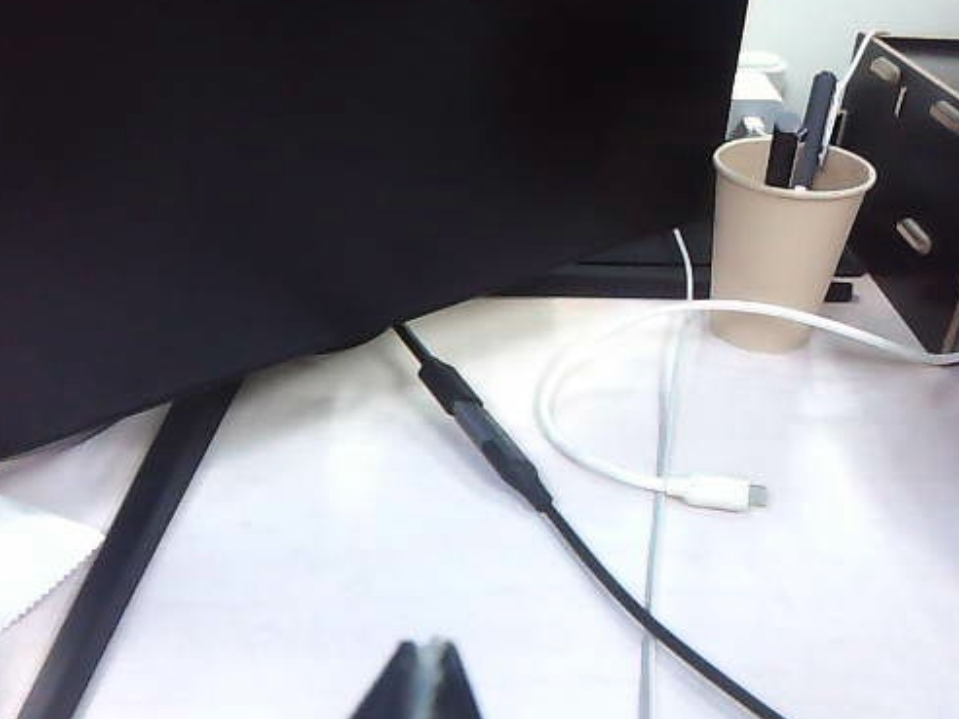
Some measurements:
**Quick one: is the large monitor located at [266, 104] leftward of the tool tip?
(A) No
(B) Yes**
B

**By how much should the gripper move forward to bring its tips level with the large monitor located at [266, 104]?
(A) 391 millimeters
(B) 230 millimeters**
B

